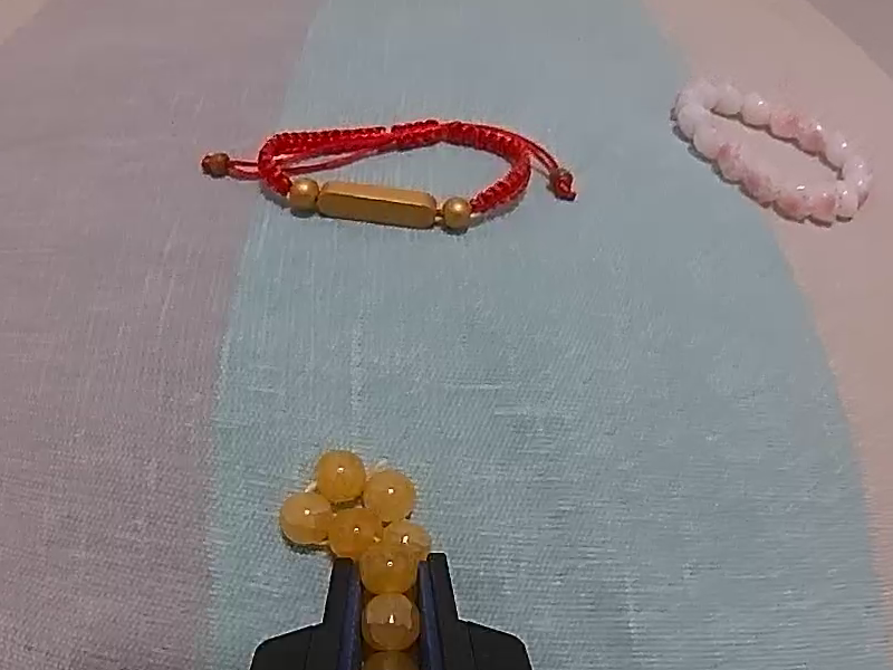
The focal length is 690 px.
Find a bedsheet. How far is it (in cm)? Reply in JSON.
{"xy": [698, 439], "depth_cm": 14.1}
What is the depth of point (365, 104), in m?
0.20
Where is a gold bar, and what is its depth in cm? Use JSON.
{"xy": [349, 202], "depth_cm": 16.6}
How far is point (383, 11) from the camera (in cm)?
24.3
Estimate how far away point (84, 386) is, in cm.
14.6
